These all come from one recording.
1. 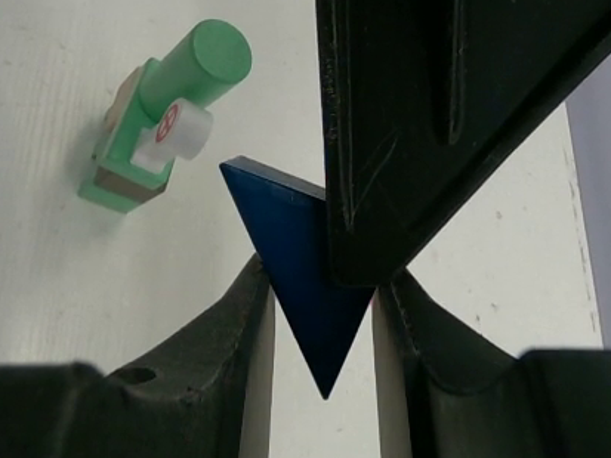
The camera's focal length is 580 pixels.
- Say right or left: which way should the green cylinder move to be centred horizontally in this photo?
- Right
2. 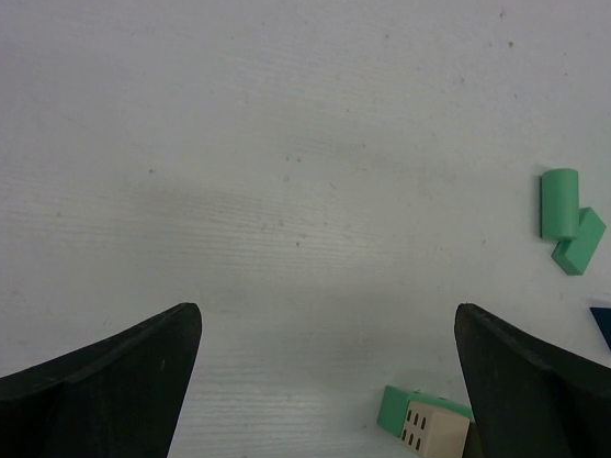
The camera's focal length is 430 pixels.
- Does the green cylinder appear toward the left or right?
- Right
